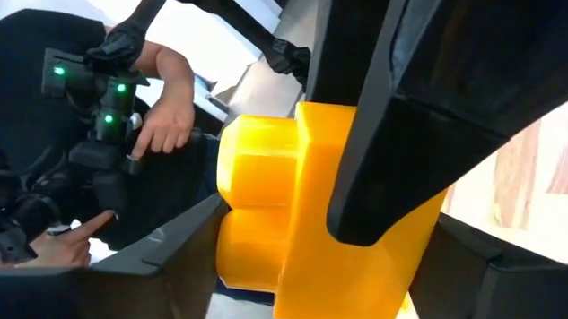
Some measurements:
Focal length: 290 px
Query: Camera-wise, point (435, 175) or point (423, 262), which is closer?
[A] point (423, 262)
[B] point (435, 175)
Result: [B] point (435, 175)
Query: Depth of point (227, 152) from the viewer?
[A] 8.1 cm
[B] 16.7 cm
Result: [A] 8.1 cm
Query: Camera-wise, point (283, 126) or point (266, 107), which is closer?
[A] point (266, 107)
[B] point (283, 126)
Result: [B] point (283, 126)
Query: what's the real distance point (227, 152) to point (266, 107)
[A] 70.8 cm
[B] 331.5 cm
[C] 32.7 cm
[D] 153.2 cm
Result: [B] 331.5 cm
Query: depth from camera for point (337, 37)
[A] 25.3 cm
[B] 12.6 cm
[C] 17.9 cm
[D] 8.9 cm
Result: [D] 8.9 cm
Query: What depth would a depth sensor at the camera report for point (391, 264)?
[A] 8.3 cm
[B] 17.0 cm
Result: [A] 8.3 cm
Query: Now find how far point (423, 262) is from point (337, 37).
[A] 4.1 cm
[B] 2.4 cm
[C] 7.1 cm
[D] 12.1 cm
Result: [C] 7.1 cm
